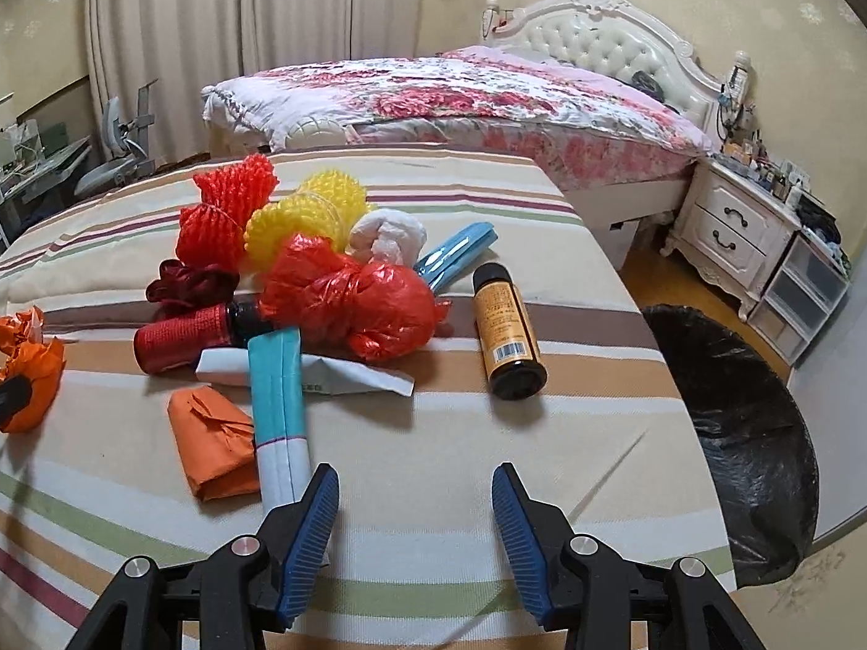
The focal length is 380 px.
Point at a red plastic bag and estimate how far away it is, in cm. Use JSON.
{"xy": [379, 310], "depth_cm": 15.1}
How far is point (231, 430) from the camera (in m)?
0.129
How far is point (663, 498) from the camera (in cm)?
12.7
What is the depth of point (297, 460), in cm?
12.1
